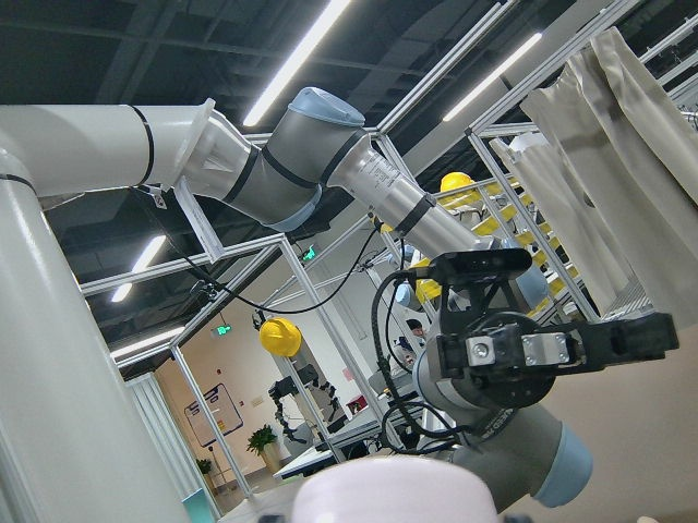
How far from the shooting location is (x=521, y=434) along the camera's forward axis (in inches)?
19.76

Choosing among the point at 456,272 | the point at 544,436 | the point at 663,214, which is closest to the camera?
the point at 456,272

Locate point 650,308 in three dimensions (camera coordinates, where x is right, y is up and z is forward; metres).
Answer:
(1.069, -0.175, 1.793)

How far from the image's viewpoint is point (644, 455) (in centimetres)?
75.5

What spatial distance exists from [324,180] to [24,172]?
425mm

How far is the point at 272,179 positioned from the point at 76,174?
11.60 inches

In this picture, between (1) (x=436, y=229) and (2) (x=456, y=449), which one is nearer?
(2) (x=456, y=449)

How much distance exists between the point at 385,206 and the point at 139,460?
502mm

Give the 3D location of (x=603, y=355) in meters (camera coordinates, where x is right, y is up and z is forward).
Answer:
(0.184, -0.070, 0.366)

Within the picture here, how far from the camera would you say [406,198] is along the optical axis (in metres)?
0.812

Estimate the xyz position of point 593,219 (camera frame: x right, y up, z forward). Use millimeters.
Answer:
(1131, 187, 2342)

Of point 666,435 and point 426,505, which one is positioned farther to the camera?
point 666,435

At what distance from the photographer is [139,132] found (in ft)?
2.387

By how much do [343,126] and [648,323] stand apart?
564 millimetres

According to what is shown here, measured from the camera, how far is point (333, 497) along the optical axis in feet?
0.510

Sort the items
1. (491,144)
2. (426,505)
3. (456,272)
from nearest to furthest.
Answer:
1. (426,505)
2. (456,272)
3. (491,144)

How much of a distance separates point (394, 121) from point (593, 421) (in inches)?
39.33

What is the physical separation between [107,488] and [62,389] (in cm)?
11.3

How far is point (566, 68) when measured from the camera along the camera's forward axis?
1770 mm

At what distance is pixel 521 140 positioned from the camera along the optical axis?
238.0 centimetres

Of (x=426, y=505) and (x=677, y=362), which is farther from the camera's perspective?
(x=677, y=362)

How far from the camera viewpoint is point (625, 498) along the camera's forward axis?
0.679 m

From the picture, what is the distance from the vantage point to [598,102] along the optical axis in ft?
5.519
